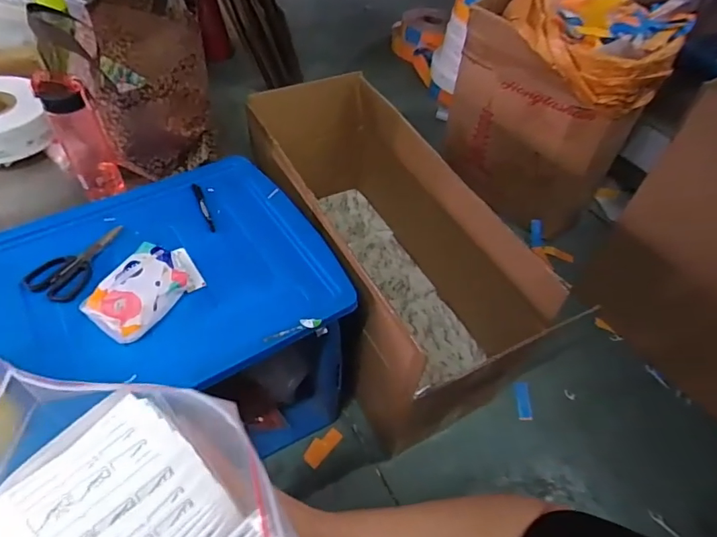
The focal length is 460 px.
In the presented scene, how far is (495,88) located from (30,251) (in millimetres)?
1237

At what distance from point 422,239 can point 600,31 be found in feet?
2.443

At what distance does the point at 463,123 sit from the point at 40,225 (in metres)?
1.226

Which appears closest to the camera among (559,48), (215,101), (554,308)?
(554,308)

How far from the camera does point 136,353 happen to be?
2.141 ft

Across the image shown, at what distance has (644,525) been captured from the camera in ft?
3.411

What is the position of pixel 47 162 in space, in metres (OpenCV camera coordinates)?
(-0.645, -0.219, 0.953)

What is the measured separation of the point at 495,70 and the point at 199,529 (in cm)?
140.5

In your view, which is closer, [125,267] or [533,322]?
[125,267]

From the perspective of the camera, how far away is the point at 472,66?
54.91 inches

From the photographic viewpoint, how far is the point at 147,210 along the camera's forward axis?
2.732 ft

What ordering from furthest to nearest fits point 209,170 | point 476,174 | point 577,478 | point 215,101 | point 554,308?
1. point 215,101
2. point 476,174
3. point 577,478
4. point 209,170
5. point 554,308

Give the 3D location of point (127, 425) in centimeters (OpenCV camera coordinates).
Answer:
(-13.4, 9.1, 26.8)

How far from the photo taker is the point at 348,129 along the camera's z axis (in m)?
1.300

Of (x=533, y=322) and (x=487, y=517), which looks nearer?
(x=487, y=517)

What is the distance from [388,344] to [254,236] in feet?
0.980

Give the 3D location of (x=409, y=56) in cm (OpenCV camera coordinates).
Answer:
(26.0, -107.4, 232.5)

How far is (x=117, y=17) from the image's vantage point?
919 mm

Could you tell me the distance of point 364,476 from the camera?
1.004 meters

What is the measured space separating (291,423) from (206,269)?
0.430m

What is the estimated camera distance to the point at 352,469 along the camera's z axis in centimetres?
100.7

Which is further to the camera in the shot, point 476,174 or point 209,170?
point 476,174

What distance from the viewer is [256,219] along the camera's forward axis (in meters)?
0.835
